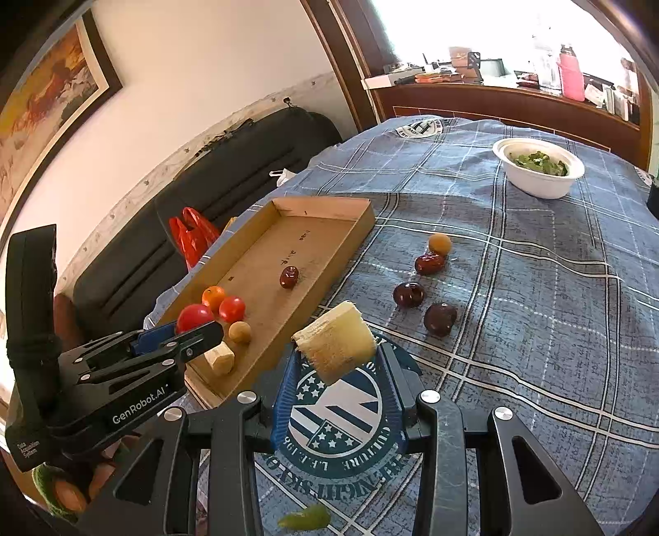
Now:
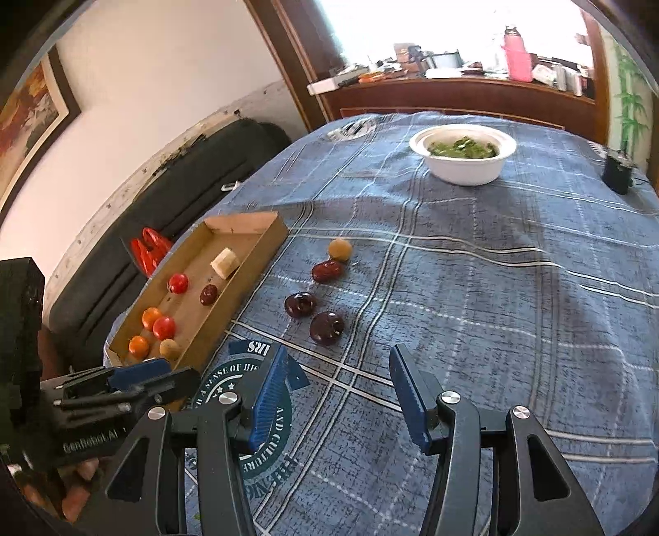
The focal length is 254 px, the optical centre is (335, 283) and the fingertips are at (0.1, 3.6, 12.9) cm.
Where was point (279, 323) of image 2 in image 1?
[380, 311]
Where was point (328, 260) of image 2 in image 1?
[430, 253]
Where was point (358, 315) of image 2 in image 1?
[468, 308]
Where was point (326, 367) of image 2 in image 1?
[439, 357]
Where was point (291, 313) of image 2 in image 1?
[400, 302]
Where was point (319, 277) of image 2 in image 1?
[423, 269]
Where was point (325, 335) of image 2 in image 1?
[441, 325]
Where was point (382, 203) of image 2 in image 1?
[472, 204]
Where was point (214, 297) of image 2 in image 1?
[295, 280]
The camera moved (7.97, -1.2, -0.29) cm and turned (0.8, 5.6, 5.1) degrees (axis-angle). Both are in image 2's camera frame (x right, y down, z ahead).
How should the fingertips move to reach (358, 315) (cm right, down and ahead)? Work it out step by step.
Match in image 1: (468, 308)
Lens distortion: too large to triangulate
Depth by eye ≈ 22.0 cm
Right of the camera = (x - centre x) × depth / focal length = (358 - 335) × 22.0 / 254 = 2.0 cm
Down from the camera = (y - centre y) × depth / focal length = (315 - 283) × 22.0 / 254 = 2.8 cm
Offset = (right, down, depth) - fingertips = (2.0, 2.8, 22.0) - (0.1, 3.6, 12.9) = (1.9, -0.8, 9.1) cm
Between the fingers? no
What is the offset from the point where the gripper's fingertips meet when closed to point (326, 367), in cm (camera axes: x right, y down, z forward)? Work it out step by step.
Match in image 1: (439, 357)
Lens distortion: too large to triangulate
Depth by eye ≈ 20.2 cm
Right of the camera ≈ -0.7 cm
Down from the camera ≈ 6.9 cm
Offset = (right, down, depth) - fingertips = (-0.7, 6.9, 20.2) - (0.1, 3.6, 12.9) = (-0.8, 3.3, 7.3) cm
Between the fingers? no
